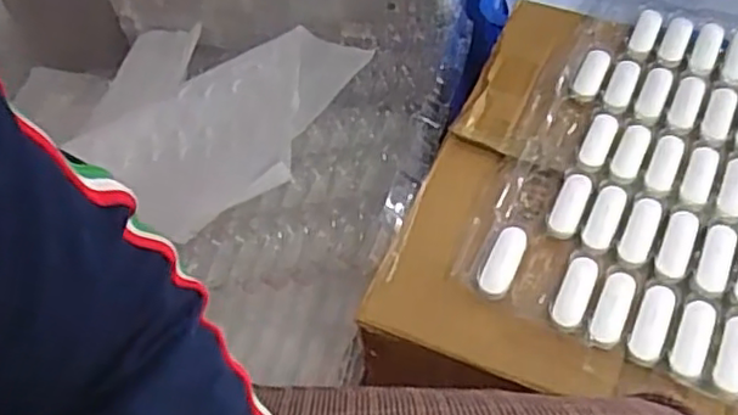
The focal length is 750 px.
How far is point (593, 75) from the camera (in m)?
0.72
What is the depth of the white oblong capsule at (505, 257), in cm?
60.4
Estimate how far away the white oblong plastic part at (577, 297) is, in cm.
58.7
